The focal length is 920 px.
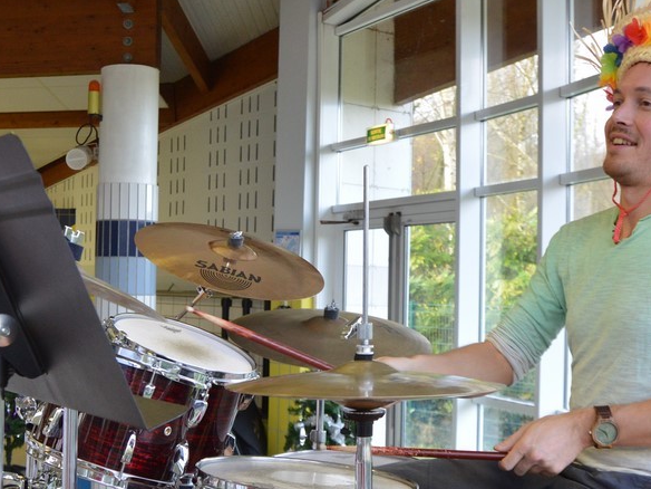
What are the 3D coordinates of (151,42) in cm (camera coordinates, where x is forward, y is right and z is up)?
(673, -127, 146)

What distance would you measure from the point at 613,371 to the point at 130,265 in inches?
200

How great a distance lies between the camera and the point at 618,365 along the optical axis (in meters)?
1.89

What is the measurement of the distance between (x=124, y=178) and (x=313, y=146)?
4.89ft

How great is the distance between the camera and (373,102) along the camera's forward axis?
22.4ft

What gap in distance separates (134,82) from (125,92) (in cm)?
10

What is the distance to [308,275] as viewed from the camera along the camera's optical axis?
2786 millimetres

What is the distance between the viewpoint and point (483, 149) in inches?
220

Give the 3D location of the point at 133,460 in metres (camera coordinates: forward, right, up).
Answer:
(2.40, -0.51, -0.57)

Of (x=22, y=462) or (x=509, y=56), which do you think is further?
(x=22, y=462)

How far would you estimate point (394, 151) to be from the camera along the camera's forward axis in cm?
654

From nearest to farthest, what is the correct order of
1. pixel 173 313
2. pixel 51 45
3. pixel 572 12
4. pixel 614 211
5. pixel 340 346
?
pixel 614 211 < pixel 340 346 < pixel 572 12 < pixel 51 45 < pixel 173 313

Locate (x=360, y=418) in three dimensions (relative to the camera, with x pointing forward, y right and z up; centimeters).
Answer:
(159, 6, -30)

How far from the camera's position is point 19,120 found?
34.7 feet

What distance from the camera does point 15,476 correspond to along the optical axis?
2.60 meters

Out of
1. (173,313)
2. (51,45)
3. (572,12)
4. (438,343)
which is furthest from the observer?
(173,313)

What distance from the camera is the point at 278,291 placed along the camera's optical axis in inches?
112

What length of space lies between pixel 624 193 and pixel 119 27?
5454 millimetres

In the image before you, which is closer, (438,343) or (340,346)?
(340,346)

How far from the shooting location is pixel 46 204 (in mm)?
1305

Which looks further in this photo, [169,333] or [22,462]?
[22,462]

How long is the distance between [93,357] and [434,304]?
15.6 feet

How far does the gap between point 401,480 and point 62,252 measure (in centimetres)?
102
